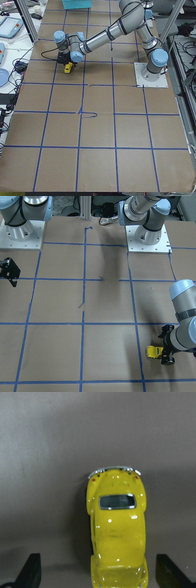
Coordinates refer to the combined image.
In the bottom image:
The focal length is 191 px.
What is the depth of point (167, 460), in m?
0.163
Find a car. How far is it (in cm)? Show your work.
Pixel: (117, 530)
Edge pixels: (90, 528), (144, 527)
Apparent size = sqrt((144 - 90)**2 + (528 - 527)**2) = 54 px
Physical size ~ 4.1 cm
Distance = focal length * physical size / apparent size = 191 * 4.1 / 54 = 14.5 cm
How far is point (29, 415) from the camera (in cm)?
15.9
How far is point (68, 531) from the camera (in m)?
0.178
